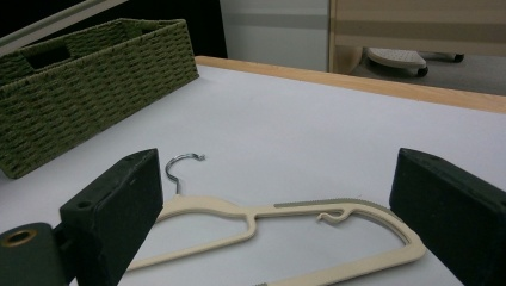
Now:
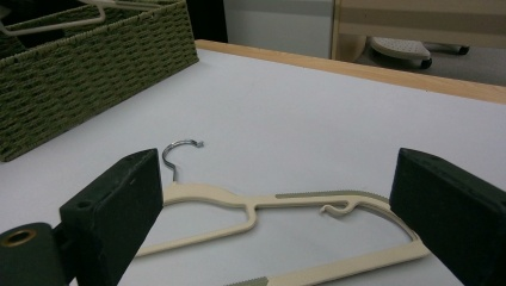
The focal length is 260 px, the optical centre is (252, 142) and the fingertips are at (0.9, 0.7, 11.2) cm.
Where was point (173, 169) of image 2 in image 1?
[176, 182]
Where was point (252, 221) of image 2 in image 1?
[252, 230]
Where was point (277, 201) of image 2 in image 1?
[276, 211]
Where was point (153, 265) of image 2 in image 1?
[157, 274]
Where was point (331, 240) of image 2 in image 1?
[327, 246]
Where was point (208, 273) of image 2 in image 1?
[210, 281]
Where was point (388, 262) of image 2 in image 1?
[383, 266]
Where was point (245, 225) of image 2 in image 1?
[245, 235]
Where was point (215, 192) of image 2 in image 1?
[216, 203]
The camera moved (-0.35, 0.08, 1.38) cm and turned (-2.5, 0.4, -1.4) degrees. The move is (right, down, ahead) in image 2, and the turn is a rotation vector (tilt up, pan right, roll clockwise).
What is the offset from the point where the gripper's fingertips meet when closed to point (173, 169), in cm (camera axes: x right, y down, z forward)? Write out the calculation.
In image 1: (176, 182)
Lens distortion: small
Without the rotation = (176, 182) rotated by (2.5, -0.4, 1.4) degrees = (174, 169)
Parallax in x = 174 - 173 = 1 px, too small to triangulate
Estimated depth ≈ 30.3 cm
Right of the camera = (x - centre x) · depth / focal length = (173 - 252) · 30.3 / 260 = -9.2 cm
Down from the camera = (y - centre y) · depth / focal length = (169 - 142) · 30.3 / 260 = 3.1 cm
From the fingertips = (right, down, depth) - fingertips = (-9.2, 3.1, 30.3) - (0.9, 0.7, 11.2) = (-10.1, 2.4, 19.1) cm
Between the fingers? no
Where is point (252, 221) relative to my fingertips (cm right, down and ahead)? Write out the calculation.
In image 1: (252, 230)
Lens distortion: small
Without the rotation = (252, 230) rotated by (2.5, -0.4, 1.4) degrees = (248, 217)
Parallax in x = 248 - 252 = -4 px, too small to triangulate
Estimated depth ≈ 23.4 cm
Right of the camera = (x - centre x) · depth / focal length = (252 - 252) · 23.4 / 260 = 0.0 cm
Down from the camera = (y - centre y) · depth / focal length = (221 - 142) · 23.4 / 260 = 7.1 cm
From the fingertips = (right, down, depth) - fingertips = (0.0, 7.1, 23.4) - (0.9, 0.7, 11.2) = (-0.9, 6.4, 12.2) cm
Between the fingers? no
